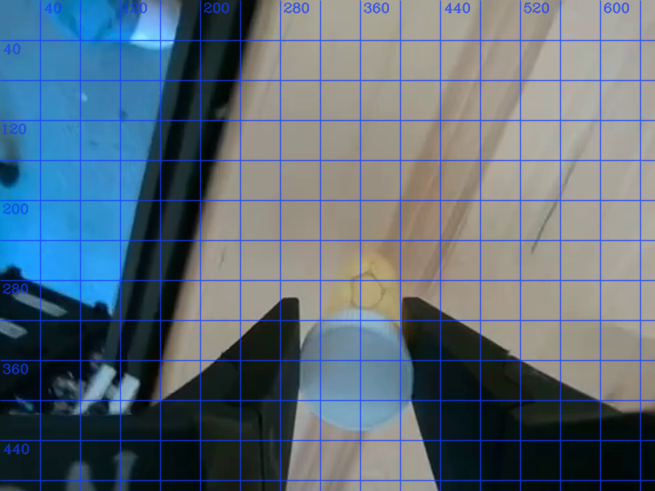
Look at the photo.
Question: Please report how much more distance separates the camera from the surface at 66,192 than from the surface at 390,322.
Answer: around 40.3 in

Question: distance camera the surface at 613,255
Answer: around 6.1 in

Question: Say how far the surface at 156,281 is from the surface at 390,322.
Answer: around 4.8 in

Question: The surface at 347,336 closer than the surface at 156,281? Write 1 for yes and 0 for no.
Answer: 1

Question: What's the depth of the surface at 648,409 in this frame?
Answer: around 6.5 in

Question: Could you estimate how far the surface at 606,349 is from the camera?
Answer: around 6.4 in

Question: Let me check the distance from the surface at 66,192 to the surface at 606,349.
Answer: around 49.1 in

